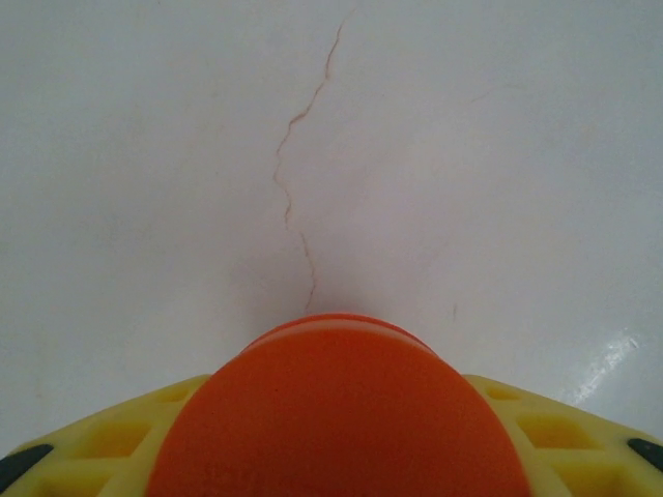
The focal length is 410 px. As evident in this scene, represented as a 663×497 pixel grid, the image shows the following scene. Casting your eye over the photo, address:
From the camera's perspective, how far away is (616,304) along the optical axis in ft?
0.579

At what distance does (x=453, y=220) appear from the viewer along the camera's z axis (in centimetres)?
17.6

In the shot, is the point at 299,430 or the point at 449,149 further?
the point at 449,149

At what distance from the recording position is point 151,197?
0.565 ft

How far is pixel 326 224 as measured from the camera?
0.174 meters

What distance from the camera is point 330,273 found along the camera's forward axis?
17.3cm

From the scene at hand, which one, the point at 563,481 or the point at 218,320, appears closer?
the point at 563,481

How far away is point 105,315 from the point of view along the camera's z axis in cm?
17.0

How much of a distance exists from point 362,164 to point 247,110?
54 millimetres

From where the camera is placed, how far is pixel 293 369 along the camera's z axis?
67mm

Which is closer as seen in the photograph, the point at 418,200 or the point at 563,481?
the point at 563,481

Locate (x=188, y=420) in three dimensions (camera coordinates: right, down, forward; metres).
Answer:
(-0.022, 0.027, 0.063)

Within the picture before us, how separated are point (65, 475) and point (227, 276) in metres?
0.114

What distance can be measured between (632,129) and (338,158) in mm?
131

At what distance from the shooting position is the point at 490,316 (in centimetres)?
17.5

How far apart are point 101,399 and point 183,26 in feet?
0.534

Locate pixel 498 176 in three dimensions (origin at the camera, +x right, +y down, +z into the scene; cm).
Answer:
(7.3, -3.1, 17.7)

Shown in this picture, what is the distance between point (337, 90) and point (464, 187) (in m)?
0.069

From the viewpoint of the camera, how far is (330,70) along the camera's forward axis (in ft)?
0.576

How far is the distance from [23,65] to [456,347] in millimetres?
220

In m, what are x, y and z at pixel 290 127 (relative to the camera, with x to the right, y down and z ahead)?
(-0.018, -0.051, 0.174)
